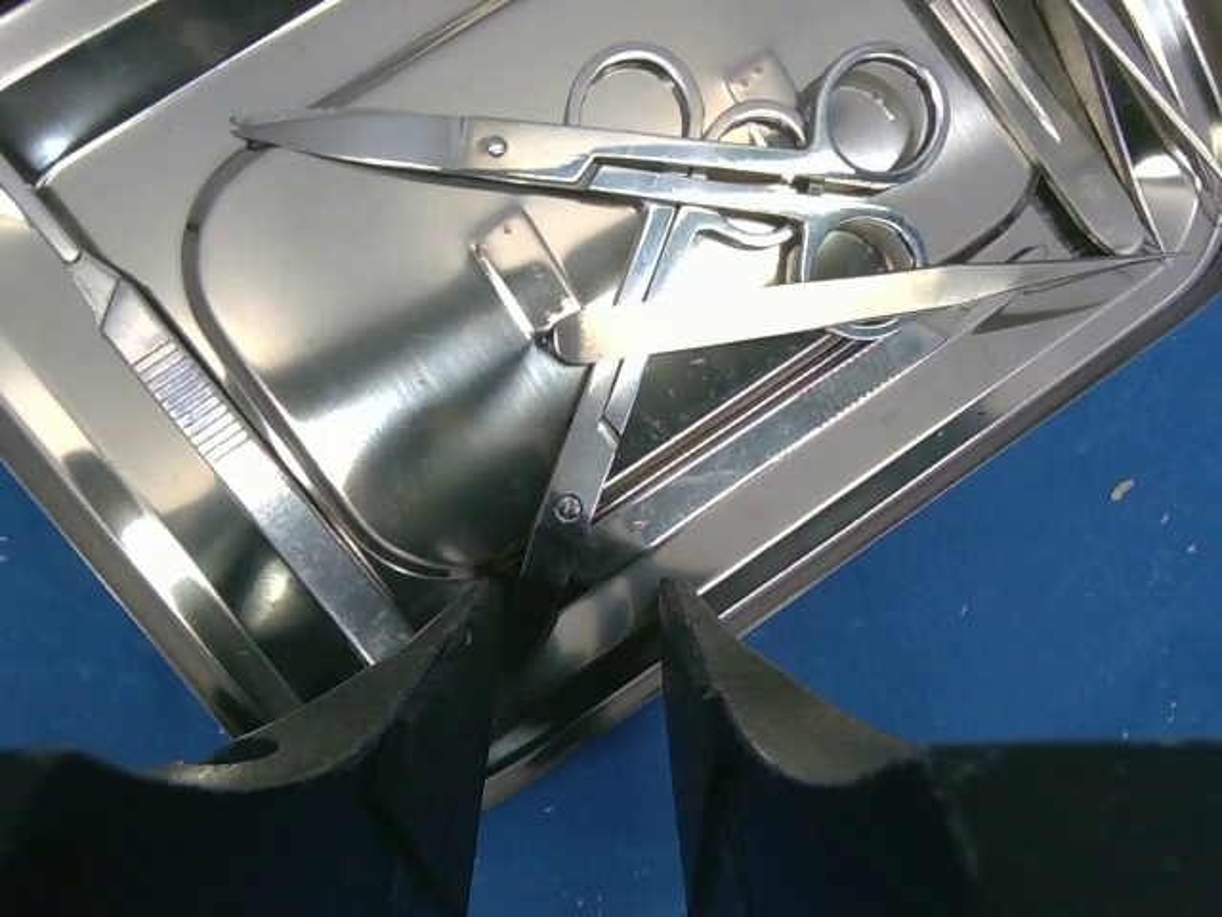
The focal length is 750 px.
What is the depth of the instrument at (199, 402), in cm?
13.6
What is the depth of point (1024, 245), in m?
0.160
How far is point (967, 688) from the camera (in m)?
0.168
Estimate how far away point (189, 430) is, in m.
0.140
